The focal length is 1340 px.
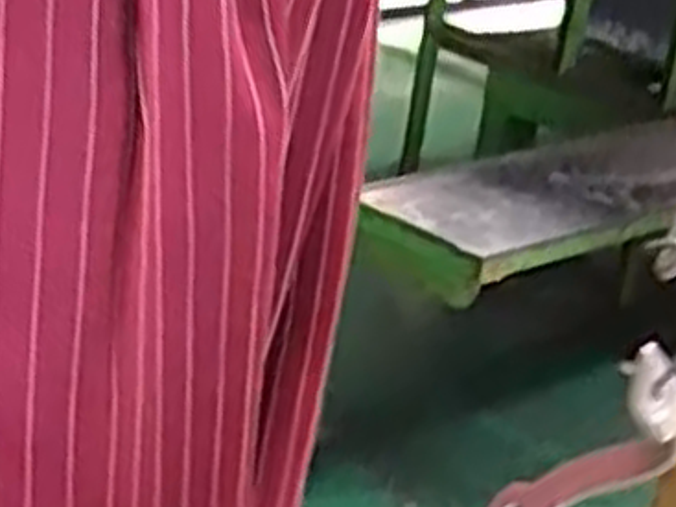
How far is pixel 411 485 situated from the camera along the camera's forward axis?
149.3 cm

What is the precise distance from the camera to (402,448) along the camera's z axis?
1.490m

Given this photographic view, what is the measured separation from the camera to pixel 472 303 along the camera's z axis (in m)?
1.394

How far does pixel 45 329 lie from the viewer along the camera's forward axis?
0.385 meters

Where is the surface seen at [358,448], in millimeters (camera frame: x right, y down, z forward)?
(22, 219, 1504)

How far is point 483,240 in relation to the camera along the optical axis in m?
1.427

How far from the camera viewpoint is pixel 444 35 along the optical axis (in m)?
2.388

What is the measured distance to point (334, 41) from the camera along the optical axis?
0.498 meters

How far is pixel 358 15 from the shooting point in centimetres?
50.2

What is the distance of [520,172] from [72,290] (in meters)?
1.382

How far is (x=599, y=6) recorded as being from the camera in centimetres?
211.5

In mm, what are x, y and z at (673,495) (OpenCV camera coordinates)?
(112, 81, 457)

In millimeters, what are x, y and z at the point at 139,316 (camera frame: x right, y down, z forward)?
(-62, 19, 413)
